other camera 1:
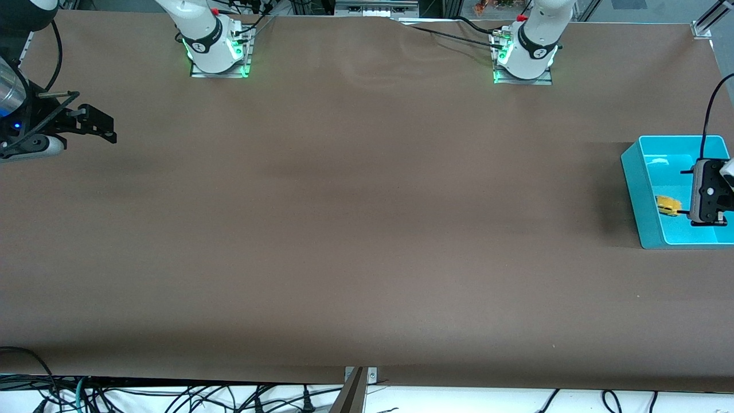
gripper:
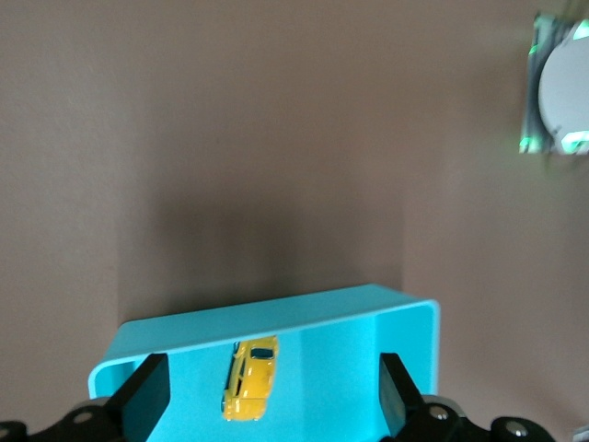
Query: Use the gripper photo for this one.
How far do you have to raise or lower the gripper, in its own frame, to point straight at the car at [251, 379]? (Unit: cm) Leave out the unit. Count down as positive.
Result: +9.9
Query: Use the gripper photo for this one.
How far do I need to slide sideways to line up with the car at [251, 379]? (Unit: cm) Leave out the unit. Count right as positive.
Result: -3.3
